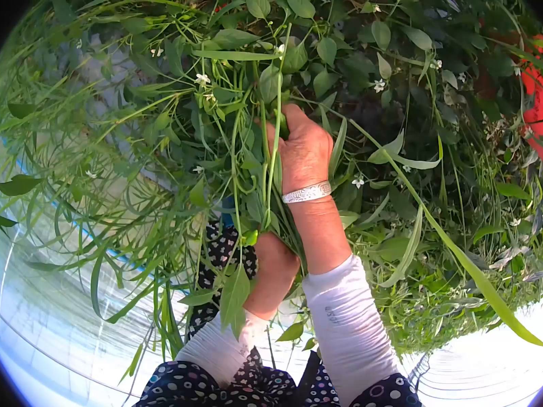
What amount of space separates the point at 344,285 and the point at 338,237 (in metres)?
0.050

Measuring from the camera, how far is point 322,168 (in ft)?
0.704

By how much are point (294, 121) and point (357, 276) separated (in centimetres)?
18.1

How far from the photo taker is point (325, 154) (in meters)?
0.214

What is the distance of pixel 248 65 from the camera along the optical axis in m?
0.222

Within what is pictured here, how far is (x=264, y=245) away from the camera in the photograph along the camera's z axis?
0.276 metres

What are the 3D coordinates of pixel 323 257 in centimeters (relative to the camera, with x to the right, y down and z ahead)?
(5.4, 5.6, 20.6)

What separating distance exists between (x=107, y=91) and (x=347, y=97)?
0.597 m

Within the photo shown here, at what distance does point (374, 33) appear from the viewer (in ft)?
0.517

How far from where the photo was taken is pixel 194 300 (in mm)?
238

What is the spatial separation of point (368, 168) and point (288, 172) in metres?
0.254

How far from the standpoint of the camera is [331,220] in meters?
0.209

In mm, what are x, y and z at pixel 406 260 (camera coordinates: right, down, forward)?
(106, 45, 136)

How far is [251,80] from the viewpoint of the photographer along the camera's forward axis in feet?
0.728

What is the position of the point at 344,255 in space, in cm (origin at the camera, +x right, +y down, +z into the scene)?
(7.7, 5.5, 20.8)

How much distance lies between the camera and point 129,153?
19.20 inches

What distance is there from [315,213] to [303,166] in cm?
4.7
